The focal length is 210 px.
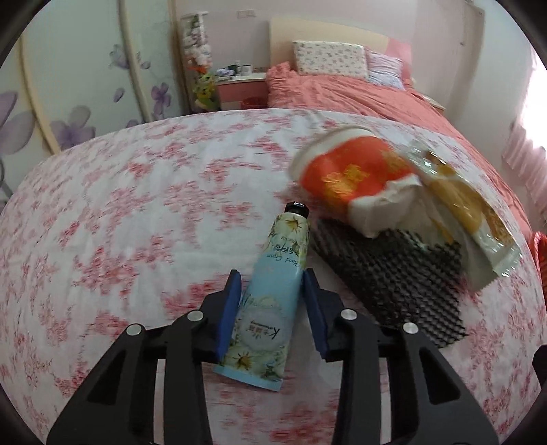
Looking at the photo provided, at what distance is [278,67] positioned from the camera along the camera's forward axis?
1.411 m

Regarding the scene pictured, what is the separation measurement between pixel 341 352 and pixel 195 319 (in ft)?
0.184

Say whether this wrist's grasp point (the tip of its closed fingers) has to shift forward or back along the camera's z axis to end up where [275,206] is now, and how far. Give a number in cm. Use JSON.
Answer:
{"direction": "forward", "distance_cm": 3.6}

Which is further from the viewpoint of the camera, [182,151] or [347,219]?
[182,151]

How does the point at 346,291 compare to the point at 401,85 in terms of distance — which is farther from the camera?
the point at 401,85

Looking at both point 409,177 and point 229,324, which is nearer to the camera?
point 229,324

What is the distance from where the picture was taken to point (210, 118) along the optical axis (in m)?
0.285

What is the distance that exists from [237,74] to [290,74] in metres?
0.523

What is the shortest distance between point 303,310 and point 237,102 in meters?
1.870

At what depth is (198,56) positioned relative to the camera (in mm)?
1340

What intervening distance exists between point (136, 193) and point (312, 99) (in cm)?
113.9

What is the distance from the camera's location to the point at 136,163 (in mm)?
217

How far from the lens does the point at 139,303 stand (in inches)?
4.51

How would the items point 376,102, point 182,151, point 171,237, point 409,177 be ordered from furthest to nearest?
point 376,102 > point 182,151 > point 171,237 > point 409,177

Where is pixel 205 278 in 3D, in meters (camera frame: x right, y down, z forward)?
(-0.043, 0.035, 0.129)

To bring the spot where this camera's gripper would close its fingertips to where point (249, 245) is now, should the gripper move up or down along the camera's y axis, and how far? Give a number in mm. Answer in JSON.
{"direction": "up", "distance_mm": 20}

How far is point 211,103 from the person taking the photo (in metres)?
1.730

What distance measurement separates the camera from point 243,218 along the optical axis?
0.160 meters

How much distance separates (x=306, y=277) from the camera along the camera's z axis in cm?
11.0

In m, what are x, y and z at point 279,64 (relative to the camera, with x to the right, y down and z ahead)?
(0.063, -1.360, 1.431)

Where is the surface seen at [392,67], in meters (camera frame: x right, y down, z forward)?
(1.185, -1.535, 1.390)

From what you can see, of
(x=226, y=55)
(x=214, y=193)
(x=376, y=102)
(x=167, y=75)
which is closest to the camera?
(x=214, y=193)

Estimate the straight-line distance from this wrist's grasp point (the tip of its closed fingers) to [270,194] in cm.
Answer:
7.4

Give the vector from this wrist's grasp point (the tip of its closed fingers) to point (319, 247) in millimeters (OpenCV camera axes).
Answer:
(31, -19, 8)

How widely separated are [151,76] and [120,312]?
170.2 centimetres

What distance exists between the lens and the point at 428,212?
0.415 feet

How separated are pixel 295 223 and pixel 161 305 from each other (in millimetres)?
103
